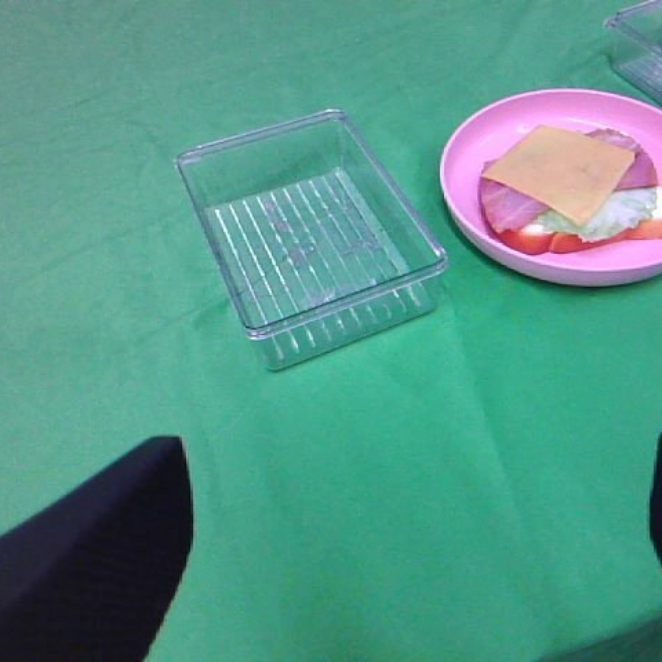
Prompt: How far does the hand have to reach forward to get level with the cheese located at (564, 168)? No need to be exact. Tell me briefly.
Response: 16 inches along the approach axis.

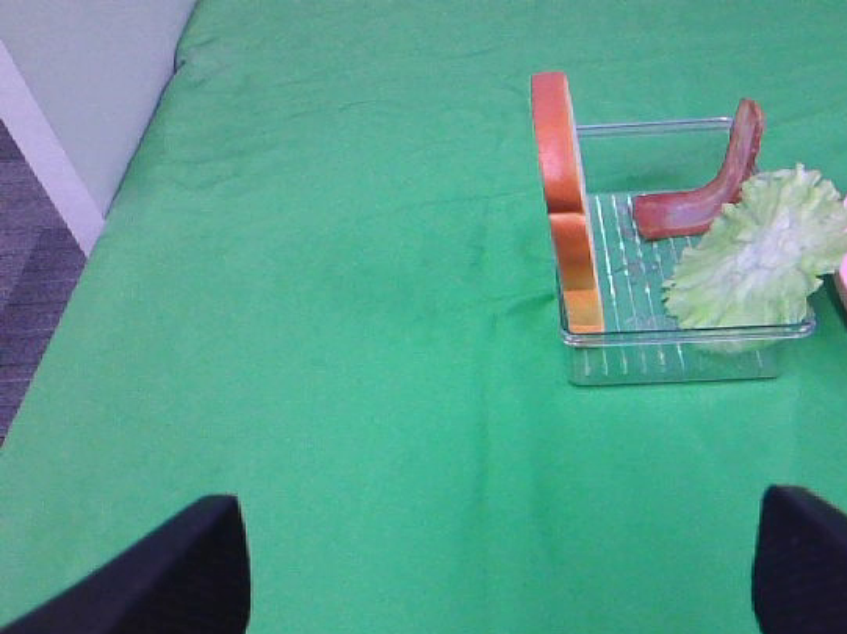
Prompt: How far does the hand have to reach forward to get level with the lettuce located at (756, 265)? No need to be exact. Tell me briefly.
Response: 13 inches along the approach axis.

